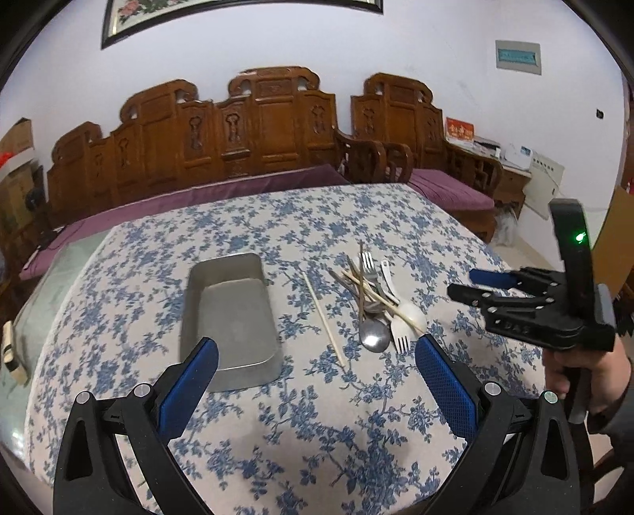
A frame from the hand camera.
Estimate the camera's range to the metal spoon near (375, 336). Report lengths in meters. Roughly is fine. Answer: 0.33 metres
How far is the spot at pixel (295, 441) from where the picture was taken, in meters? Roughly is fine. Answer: 0.22 metres
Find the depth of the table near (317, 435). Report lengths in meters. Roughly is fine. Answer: 0.22 metres
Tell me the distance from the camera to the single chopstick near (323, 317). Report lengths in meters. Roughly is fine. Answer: 0.36 metres
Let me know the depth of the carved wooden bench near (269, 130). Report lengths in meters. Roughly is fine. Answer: 1.19 metres
